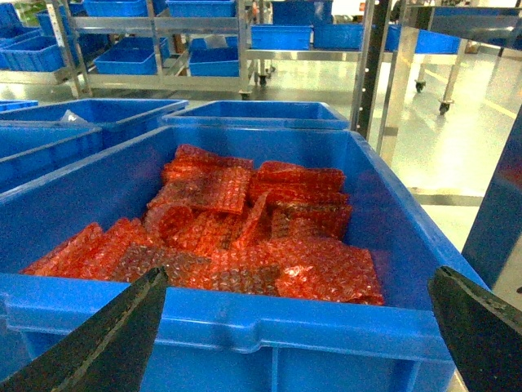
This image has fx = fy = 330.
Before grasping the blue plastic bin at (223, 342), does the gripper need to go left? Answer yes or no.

Yes.

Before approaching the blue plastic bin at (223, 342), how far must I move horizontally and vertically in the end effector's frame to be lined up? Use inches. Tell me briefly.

Go 1.1 in to the left and 2.2 in down.

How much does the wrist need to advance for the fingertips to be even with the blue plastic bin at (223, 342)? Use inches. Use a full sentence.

The blue plastic bin at (223, 342) lies ahead of the gripper tips, along the gripper axis, by 0.7 in.

